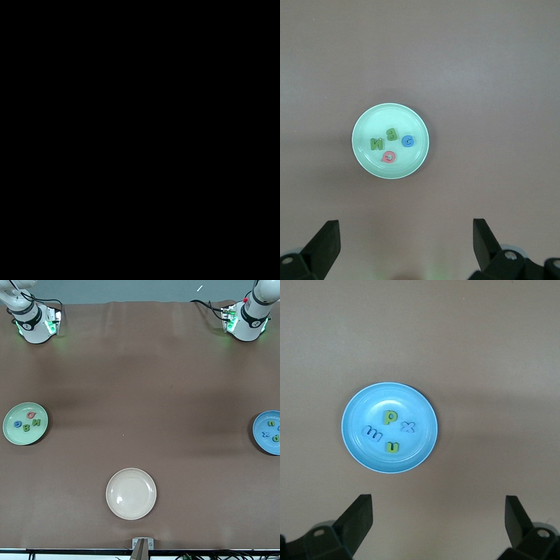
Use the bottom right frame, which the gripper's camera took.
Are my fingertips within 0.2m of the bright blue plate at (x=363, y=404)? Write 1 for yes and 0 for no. 0
